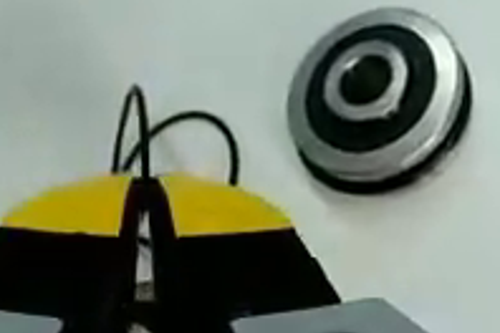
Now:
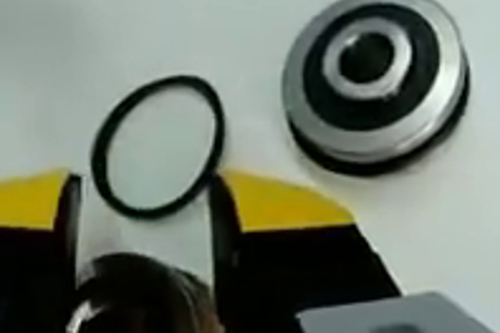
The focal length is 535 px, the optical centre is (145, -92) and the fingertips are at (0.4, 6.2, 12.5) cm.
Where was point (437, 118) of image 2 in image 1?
[438, 133]
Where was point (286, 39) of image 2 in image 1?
[289, 66]
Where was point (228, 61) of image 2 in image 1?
[236, 92]
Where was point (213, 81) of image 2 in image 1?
[223, 114]
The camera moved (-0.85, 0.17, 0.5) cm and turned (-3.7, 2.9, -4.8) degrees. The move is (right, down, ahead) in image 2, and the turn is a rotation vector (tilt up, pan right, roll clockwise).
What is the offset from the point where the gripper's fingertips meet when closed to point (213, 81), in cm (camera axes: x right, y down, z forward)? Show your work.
Match in image 1: (223, 114)
Lens distortion: noticeable, but triangulation still works here
Without the rotation = (223, 114) rotated by (3.7, -2.9, 4.8) degrees = (179, 79)
Disparity in x = 179 - 213 = -34 px
Pixels from centre = 179 - 145 = 34 px
Depth = (focal length * move right - pixels from centre * move ahead) / disparity = (535 * (-0.85) - 34 * 0.5) / (-34) = (-454.75 - 17) / (-34) = -471.75 / (-34) = 13.9 cm
Right of the camera ≈ 1.8 cm
Down from the camera ≈ 4.7 cm
Offset = (right, down, depth) - fingertips = (1.8, 4.7, 13.9) - (0.4, 6.2, 12.5) = (1.4, -1.5, 1.4) cm
Between the fingers? maybe
